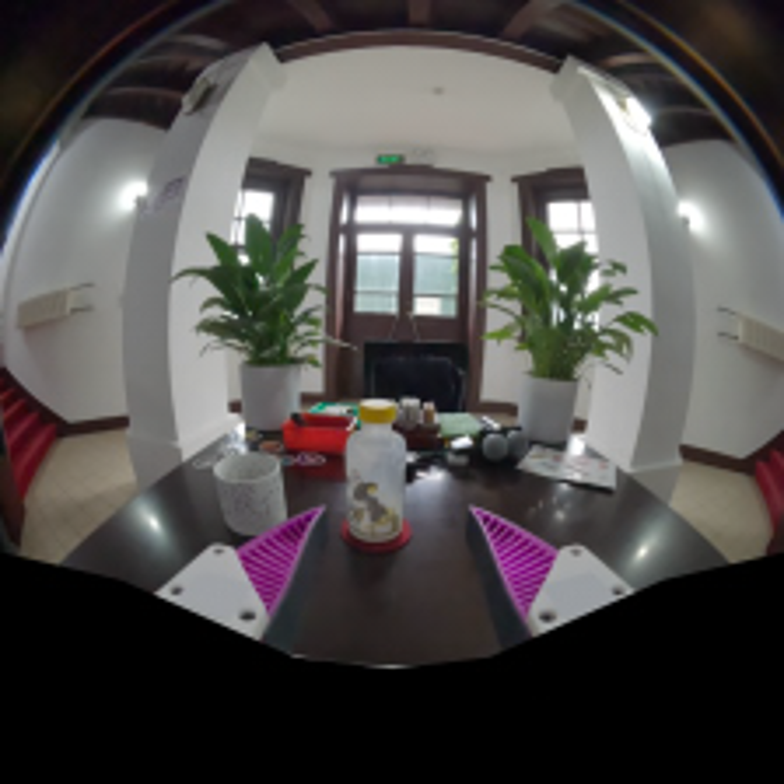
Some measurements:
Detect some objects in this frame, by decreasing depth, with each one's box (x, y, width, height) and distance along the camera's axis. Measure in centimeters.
1. potted green plant: [483, 217, 175, 227], 66.1 cm
2. red box: [284, 413, 73, 42], 57.9 cm
3. magazine: [518, 444, 98, 46], 57.2 cm
4. potted green plant: [172, 214, 174, 216], 54.0 cm
5. red round coaster: [340, 518, 73, 35], 34.8 cm
6. bottle with yellow cap: [346, 399, 60, 143], 31.6 cm
7. white patterned cup: [214, 452, 73, 84], 31.0 cm

